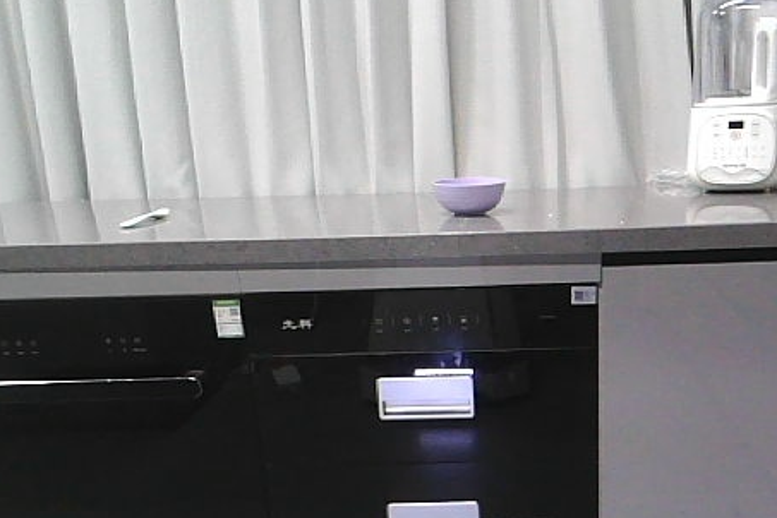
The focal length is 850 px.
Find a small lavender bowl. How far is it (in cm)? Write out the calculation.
Pixel: (469, 196)
Edges: (436, 196), (501, 196)
Size in pixels = 501 - 436 = 65 px
True size: about 11.4 cm
Distance from the camera = focal length * true size / size in pixels = 850 * 11.4 / 65 = 149.1 cm
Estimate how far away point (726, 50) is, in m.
1.752
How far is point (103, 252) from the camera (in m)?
1.365
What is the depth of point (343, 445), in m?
1.476
